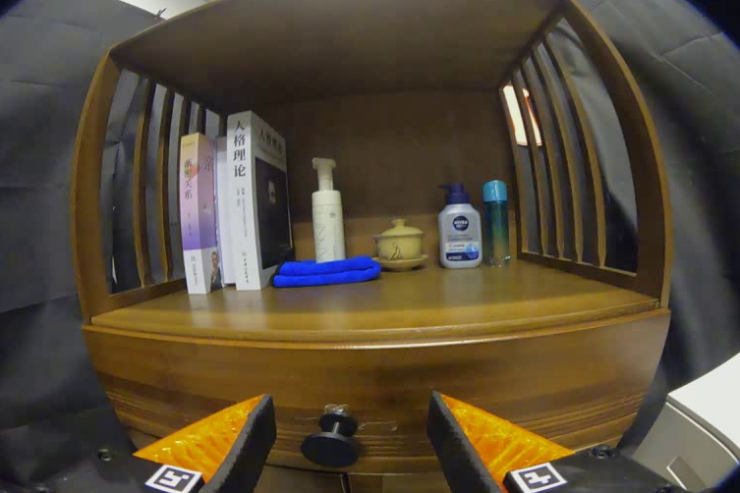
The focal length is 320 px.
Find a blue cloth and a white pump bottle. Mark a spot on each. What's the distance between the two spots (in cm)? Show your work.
Blue cloth: pixel (294, 268), depth: about 40.9 cm
White pump bottle: pixel (329, 214), depth: about 45.6 cm
Offset across the image: about 9.9 cm
Depth offset = 45.6 - 40.9 = 4.7 cm
Straight-line distance = sqrt(offset across the image^2 + depth offset^2) = sqrt(9.9^2 + 4.7^2) = 11.0 cm
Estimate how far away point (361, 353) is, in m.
0.208
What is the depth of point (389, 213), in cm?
54.6
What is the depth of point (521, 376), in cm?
19.8
